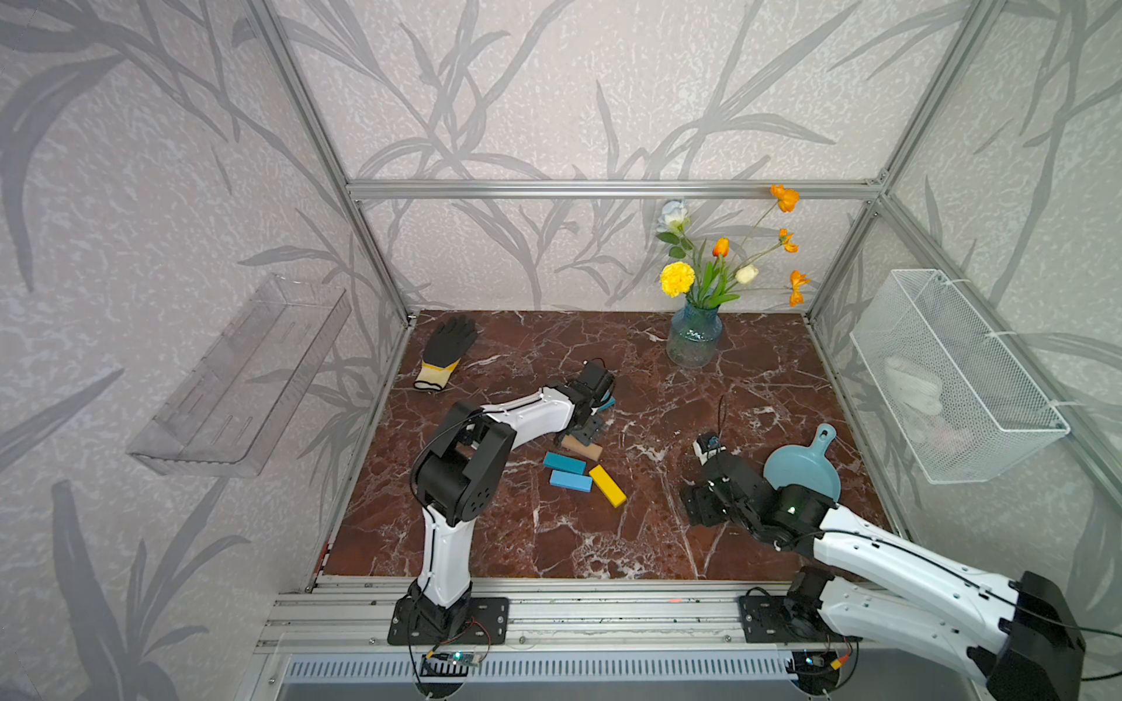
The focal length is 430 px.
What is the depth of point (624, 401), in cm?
105.1
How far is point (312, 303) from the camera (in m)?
0.897
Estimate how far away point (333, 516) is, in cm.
92.3
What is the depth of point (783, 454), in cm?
93.6
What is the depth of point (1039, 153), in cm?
65.4
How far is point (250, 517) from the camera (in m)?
0.726
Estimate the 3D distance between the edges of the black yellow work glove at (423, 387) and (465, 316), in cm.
24.0
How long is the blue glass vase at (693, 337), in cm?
18.7
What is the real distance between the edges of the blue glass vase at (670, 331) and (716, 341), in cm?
11.2
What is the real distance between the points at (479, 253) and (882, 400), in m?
0.959
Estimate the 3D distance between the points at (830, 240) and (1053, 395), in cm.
59.6
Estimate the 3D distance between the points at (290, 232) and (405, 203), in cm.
26.1
